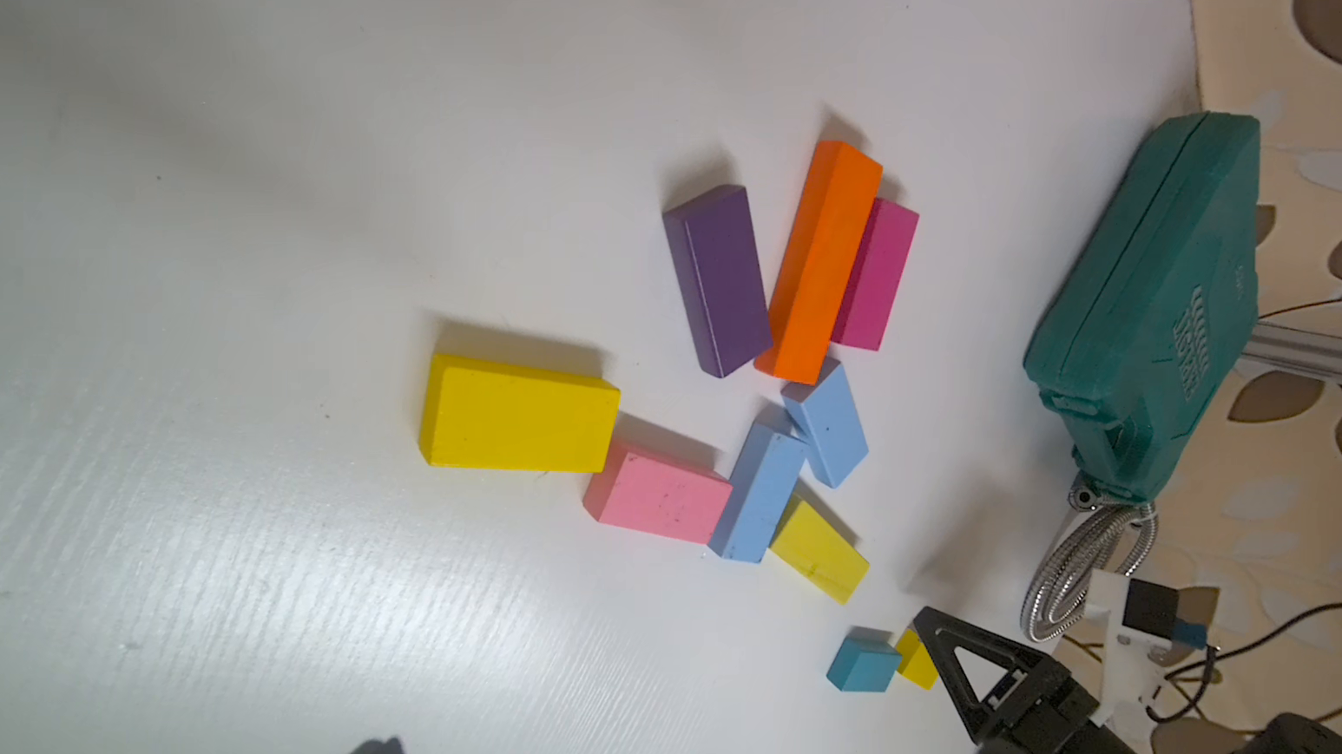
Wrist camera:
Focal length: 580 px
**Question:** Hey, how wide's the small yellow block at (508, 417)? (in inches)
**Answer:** It measures about 1.2 inches.

